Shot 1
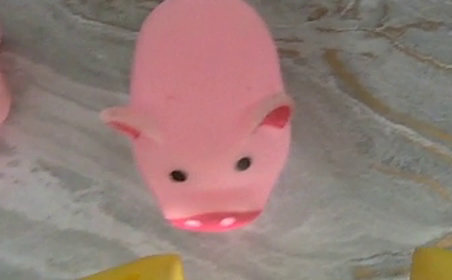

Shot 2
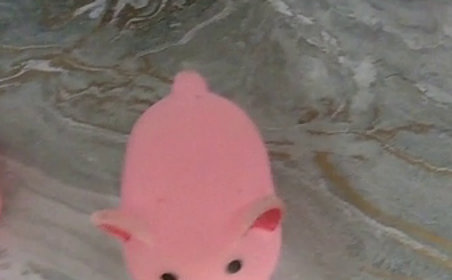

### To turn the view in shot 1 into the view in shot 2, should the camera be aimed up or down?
up

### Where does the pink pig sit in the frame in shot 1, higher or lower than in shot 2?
higher

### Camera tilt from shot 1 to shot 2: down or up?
up

